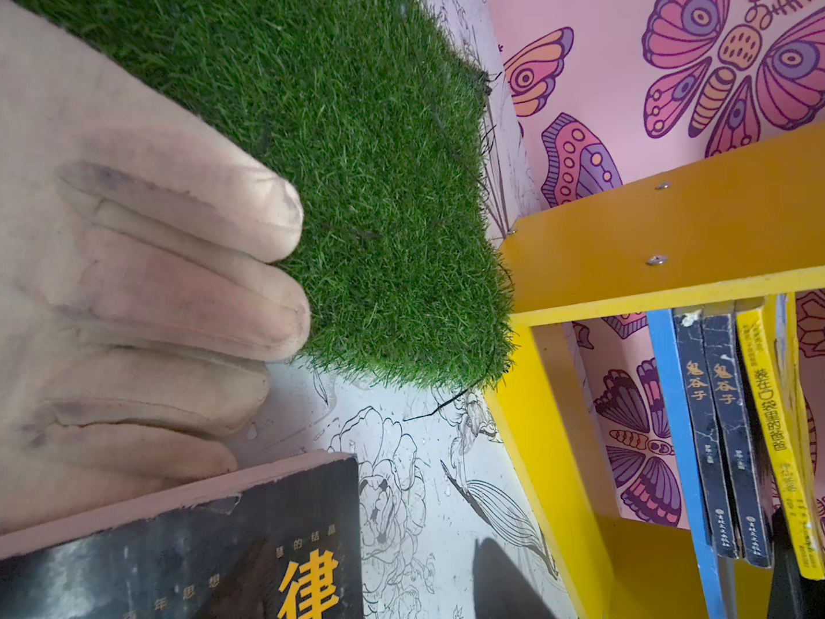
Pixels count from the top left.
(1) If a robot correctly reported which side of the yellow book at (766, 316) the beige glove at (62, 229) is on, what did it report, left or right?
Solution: left
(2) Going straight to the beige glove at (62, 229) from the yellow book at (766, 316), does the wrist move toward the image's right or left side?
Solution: left
